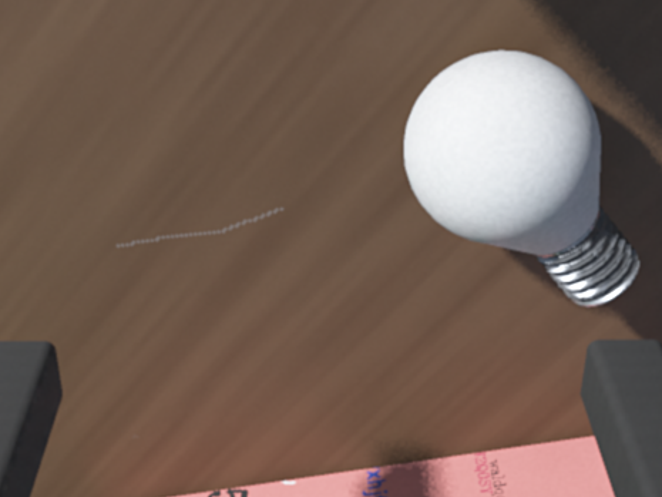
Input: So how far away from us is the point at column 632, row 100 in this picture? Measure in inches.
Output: 6.3 inches
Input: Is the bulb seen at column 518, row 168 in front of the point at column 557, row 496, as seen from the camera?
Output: Yes
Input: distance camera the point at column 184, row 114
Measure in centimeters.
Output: 16.1 centimeters
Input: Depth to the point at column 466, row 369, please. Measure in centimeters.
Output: 18.7 centimeters
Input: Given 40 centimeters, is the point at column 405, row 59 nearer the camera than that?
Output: Yes
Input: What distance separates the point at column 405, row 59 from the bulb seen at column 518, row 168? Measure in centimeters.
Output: 2.9 centimeters
